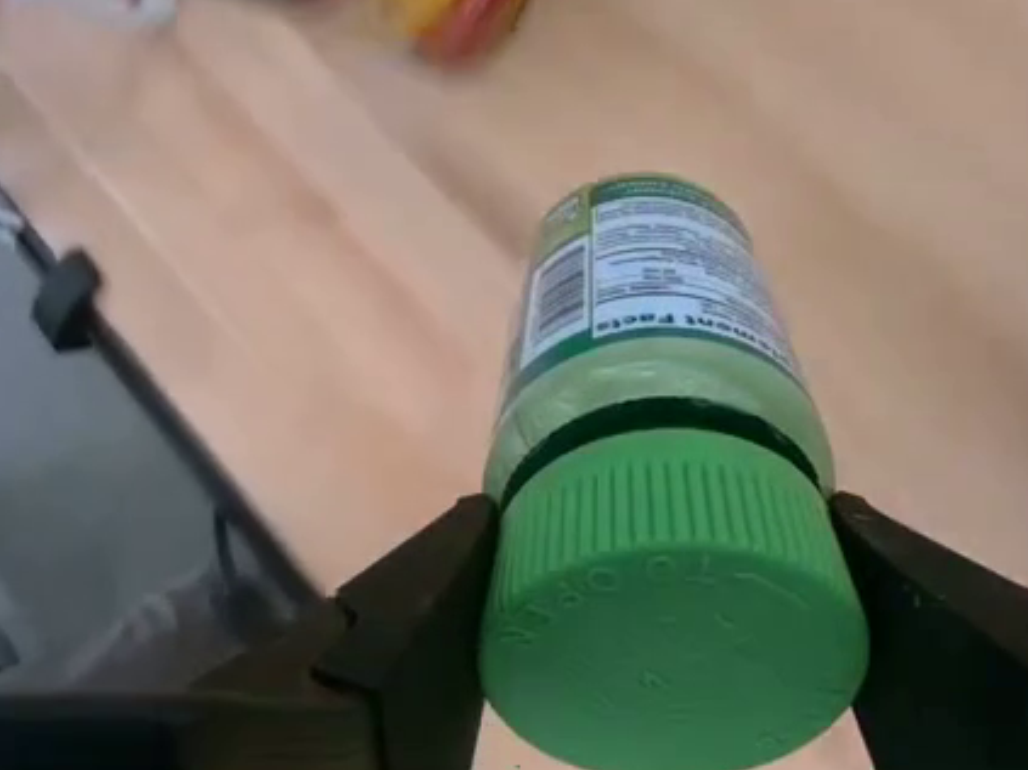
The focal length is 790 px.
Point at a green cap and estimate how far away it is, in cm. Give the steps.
Pixel: (676, 649)
Edge pixels: (487, 604), (859, 604)
Size in the image = 859 - 487 = 372 px
Real size ≈ 3.9 cm
Depth = focal length × real size / size in the image = 790 × 3.9 / 372 = 8.3 cm
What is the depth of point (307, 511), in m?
0.392
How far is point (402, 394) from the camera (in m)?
0.358
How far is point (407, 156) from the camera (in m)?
0.339
